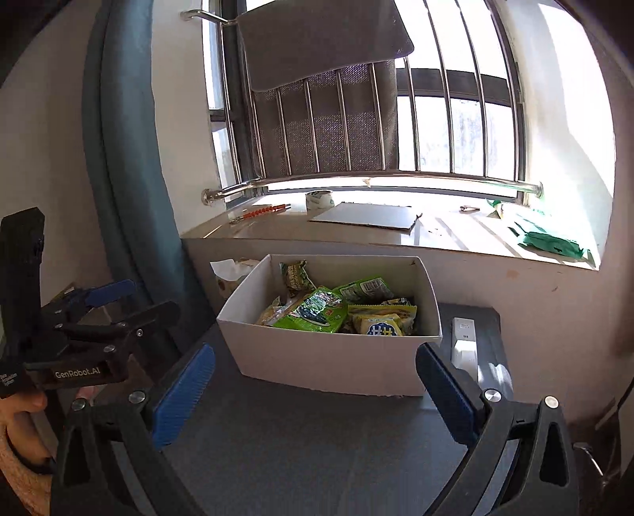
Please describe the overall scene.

An open, pale box holding several colourful packets rests on a dark surface beneath a bright, curved window. The window has metal bars with grey fabric hanging over them, and various items lie on the sill. A blue-grey curtain hangs to the left, and black gripper parts are visible in the foreground.

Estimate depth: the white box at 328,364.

about 28.9cm

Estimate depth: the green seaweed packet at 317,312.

about 35.8cm

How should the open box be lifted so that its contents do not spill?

Keep it level and support both ends.

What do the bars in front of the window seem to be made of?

The bars seem to be made of shiny metal.

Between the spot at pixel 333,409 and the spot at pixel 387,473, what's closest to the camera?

the spot at pixel 387,473

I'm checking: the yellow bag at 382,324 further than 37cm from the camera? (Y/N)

N

